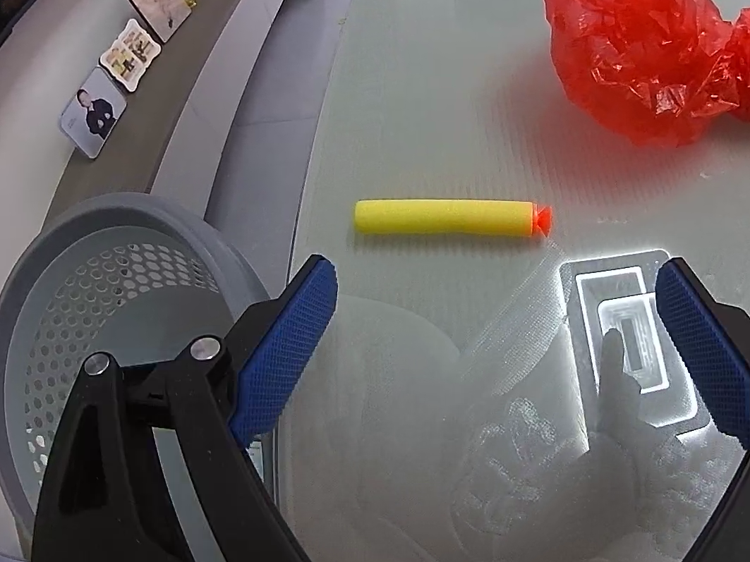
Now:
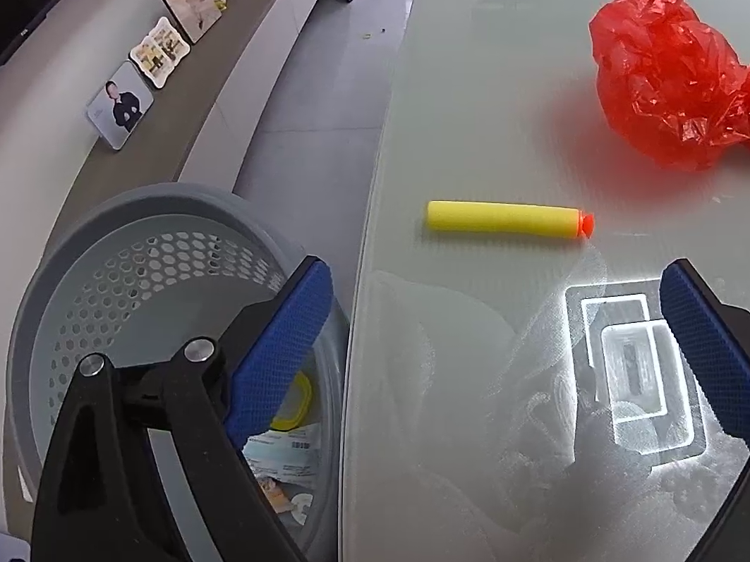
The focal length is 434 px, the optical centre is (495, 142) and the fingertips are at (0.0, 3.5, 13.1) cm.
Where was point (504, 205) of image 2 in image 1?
[446, 202]
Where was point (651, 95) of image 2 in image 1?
[615, 59]
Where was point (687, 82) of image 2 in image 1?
[659, 43]
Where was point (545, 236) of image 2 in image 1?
[494, 235]
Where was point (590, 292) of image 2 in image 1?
[550, 296]
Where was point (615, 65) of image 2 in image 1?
[570, 26]
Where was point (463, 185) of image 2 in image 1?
[409, 179]
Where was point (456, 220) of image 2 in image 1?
[386, 222]
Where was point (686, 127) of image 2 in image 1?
[660, 97]
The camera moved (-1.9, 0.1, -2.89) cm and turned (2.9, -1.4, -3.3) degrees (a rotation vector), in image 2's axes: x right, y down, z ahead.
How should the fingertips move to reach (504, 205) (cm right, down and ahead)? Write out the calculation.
Same point in image 1: (446, 202)
Lens distortion: small
Without the rotation = (446, 202) rotated by (-2.9, 1.4, 3.3) degrees = (452, 222)
Disparity in x = 452 - 504 = -52 px
Pixels from centre = 452 - 495 = -43 px
Depth = (focal length * move right - pixels from centre * move ahead) / disparity = (434 * (-1.9) - (-43) * (-2.89)) / (-52) = (-824.6 - 124.27) / (-52) = -948.87 / (-52) = 18.2 cm
Right of the camera = (x - centre x) * depth / focal length = (504 - 495) * 18.2 / 434 = 0.4 cm
Down from the camera = (y - centre y) * depth / focal length = (205 - 142) * 18.2 / 434 = 2.6 cm
From the fingertips = (right, down, depth) - fingertips = (0.4, 2.6, 18.2) - (0.0, 3.5, 13.1) = (0.4, -0.9, 5.1) cm
Is that point where the fingertips would close? no
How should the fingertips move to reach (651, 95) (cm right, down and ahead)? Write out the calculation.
Same point in image 1: (615, 59)
Lens distortion: too large to triangulate
Depth by eye: about 17.9 cm
Right of the camera: about 6.8 cm
Down from the camera: about -2.0 cm
From the fingertips = (right, down, depth) - fingertips = (6.8, -2.0, 17.9) - (0.0, 3.5, 13.1) = (6.8, -5.5, 4.8) cm
Is that point where the fingertips would close? no
